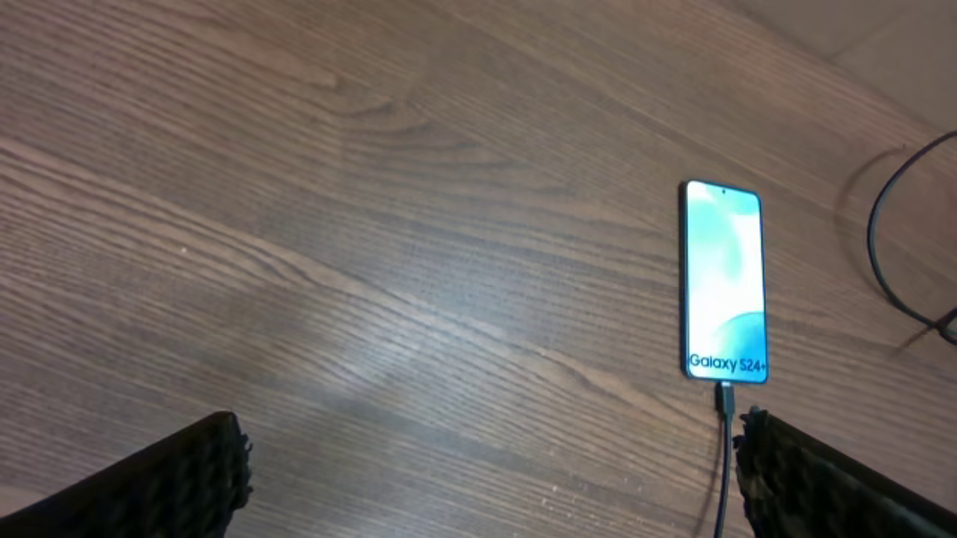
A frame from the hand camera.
Depth of the phone @ <722, 233> from the viewer (inches)? Roughly is fine. Answer in a sentence.
Judging by eye, the phone @ <722, 233> is 15 inches from the camera.

What's the real length of the phone @ <722, 233>, longest dimension (inches)? Roughly is fine. Tell me briefly.
Taking its longest dimension, the phone @ <722, 233> measures about 6 inches.

